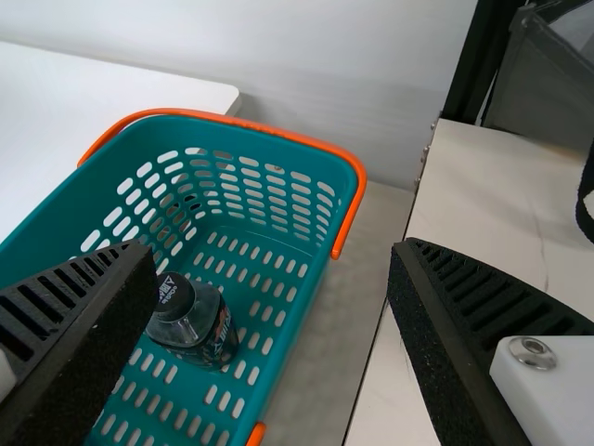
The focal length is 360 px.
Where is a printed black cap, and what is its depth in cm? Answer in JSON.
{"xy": [176, 292], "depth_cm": 30.5}
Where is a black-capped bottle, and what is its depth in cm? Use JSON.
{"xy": [190, 322], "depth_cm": 32.1}
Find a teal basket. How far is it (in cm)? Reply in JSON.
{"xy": [242, 206], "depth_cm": 49.8}
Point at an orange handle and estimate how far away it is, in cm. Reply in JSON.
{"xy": [337, 150], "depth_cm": 35.6}
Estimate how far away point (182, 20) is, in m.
0.676
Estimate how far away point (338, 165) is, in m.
0.353
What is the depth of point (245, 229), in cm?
53.2
